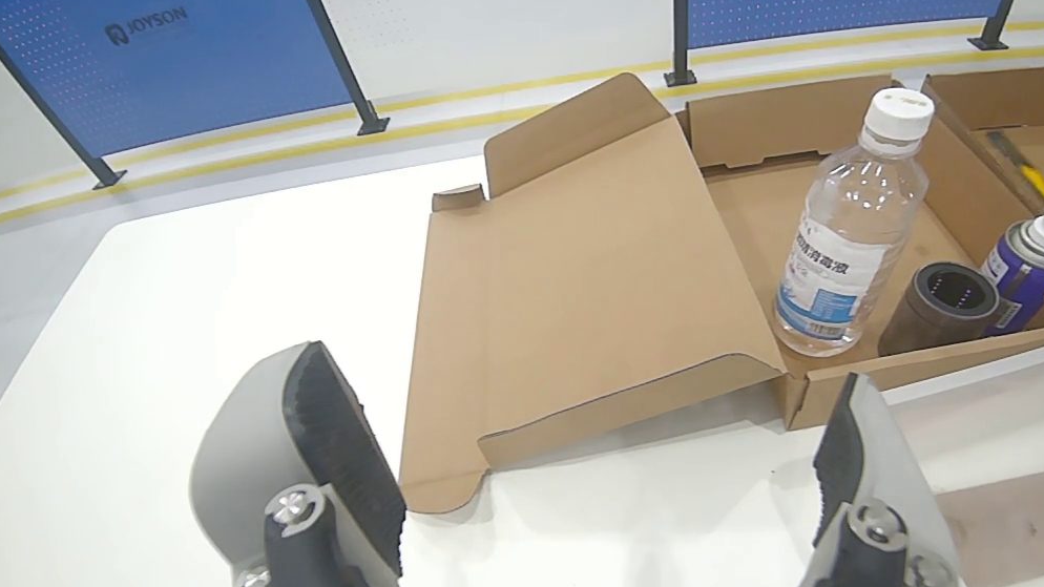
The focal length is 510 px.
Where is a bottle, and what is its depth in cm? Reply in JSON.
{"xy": [848, 235], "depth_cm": 28.8}
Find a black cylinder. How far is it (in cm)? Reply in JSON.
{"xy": [942, 302], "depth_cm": 30.6}
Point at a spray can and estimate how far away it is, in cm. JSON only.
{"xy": [1031, 260], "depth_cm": 28.9}
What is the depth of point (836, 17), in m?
2.147
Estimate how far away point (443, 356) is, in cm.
41.2
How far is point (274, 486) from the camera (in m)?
0.093
